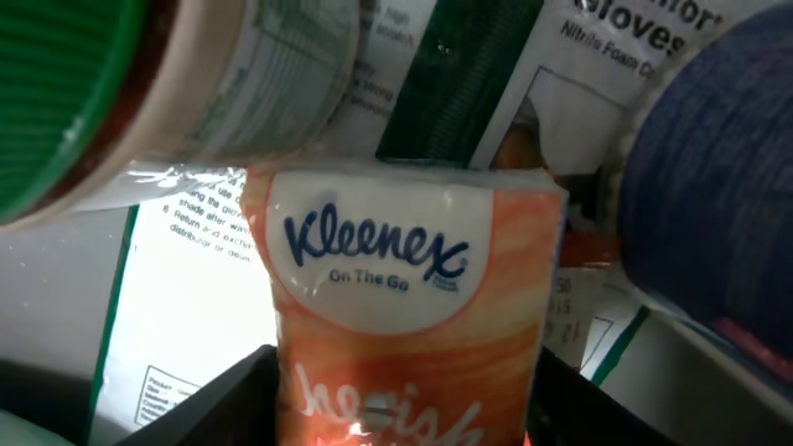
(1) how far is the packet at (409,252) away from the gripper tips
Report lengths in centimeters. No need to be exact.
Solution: 4
